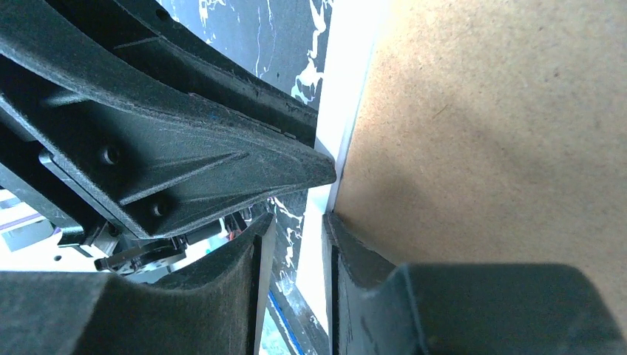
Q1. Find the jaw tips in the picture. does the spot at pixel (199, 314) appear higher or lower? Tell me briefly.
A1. The spot at pixel (199, 314) is lower in the picture.

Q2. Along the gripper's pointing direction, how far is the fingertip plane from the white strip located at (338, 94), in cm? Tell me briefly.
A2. Around 1.3 centimetres forward.

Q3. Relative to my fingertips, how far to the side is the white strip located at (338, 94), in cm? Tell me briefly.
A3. About 1.7 centimetres to the right.

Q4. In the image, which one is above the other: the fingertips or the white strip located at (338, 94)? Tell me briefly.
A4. The white strip located at (338, 94) appears above the fingertips in the image.

